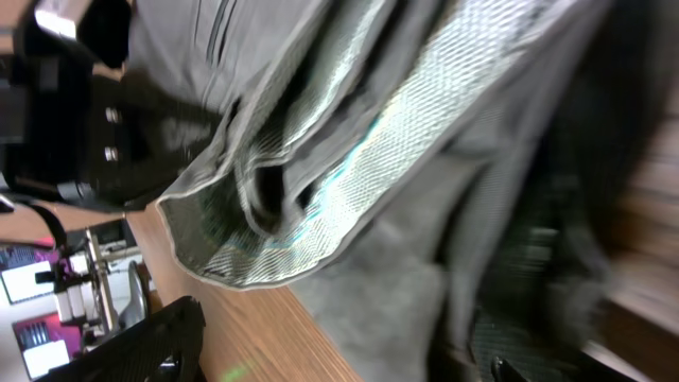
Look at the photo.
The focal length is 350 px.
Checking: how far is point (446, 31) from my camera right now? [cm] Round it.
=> Approx. 9 cm.
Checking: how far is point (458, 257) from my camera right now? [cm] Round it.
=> Approx. 11 cm.
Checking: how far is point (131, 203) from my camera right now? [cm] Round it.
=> Approx. 19 cm.
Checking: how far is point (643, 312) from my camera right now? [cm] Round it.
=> Approx. 8 cm.
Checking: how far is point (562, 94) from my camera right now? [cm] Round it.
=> Approx. 8 cm.
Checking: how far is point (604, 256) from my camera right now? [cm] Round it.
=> Approx. 9 cm.
